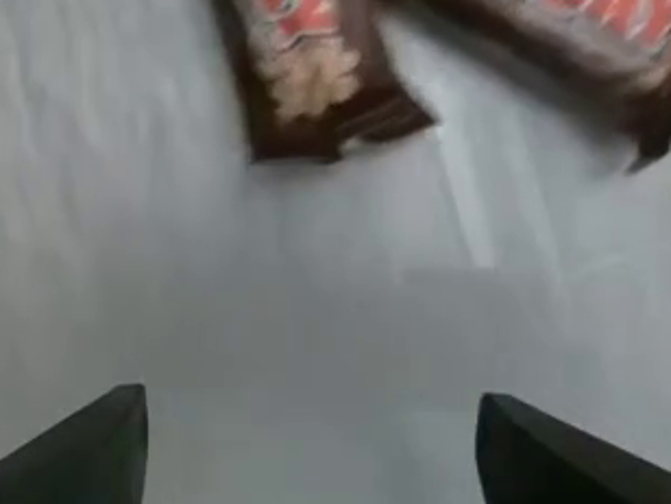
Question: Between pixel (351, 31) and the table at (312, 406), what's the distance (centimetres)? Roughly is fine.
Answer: 9 cm

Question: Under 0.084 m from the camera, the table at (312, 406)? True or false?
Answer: false

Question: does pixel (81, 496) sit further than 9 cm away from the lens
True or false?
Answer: false

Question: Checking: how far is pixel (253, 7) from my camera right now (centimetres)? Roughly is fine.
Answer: 14 cm

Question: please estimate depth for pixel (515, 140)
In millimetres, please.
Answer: 170 mm

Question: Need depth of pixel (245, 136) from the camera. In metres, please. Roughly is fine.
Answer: 0.17 m

